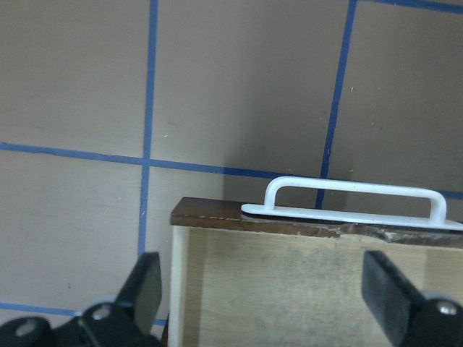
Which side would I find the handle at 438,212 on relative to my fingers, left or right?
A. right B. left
A. right
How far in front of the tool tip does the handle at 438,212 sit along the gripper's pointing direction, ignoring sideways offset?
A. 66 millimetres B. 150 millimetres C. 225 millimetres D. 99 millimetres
B. 150 millimetres
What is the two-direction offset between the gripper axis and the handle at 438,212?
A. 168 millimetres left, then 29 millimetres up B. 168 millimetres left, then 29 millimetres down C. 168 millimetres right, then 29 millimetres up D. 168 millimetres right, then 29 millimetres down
D. 168 millimetres right, then 29 millimetres down
